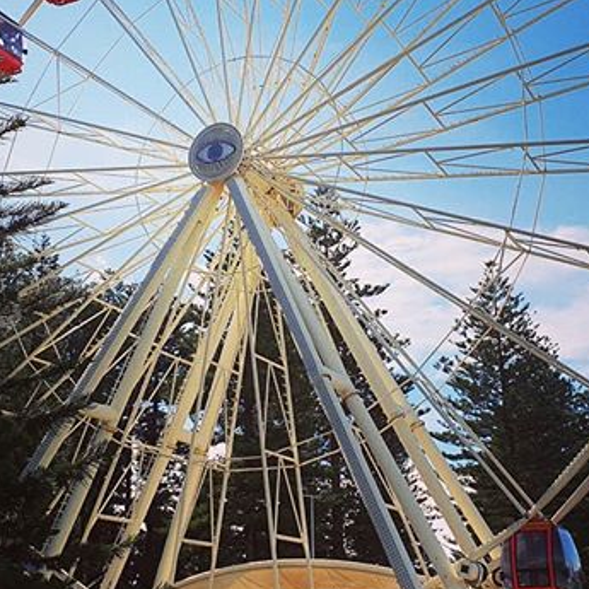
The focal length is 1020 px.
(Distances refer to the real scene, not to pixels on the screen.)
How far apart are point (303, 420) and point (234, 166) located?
78.0ft

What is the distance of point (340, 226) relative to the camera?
1458 cm

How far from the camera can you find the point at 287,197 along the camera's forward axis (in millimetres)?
15369

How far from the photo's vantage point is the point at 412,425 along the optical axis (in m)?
13.5

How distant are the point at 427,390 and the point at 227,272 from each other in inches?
173

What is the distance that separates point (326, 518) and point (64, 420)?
91.9 feet

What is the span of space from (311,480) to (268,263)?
25.7m

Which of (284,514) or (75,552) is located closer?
(75,552)

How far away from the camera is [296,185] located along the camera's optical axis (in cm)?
1561

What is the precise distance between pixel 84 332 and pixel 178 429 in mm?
20988

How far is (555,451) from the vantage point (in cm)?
3798

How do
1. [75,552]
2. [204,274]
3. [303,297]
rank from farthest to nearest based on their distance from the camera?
[204,274]
[303,297]
[75,552]

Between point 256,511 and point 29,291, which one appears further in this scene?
point 256,511

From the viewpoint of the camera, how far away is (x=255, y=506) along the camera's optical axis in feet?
120

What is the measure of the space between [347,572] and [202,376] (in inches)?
299

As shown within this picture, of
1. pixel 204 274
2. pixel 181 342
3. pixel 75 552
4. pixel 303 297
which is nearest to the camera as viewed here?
pixel 75 552

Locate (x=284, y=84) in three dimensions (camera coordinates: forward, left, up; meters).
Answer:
(15.59, 0.16, 3.25)

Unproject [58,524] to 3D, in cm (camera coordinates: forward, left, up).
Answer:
(1209, 274, -267)

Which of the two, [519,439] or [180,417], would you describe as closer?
[180,417]

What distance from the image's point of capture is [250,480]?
3728 cm

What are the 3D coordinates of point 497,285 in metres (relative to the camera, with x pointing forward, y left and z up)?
(13.85, -2.75, 0.12)

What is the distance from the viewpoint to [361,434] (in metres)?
13.2

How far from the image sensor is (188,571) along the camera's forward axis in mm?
37324
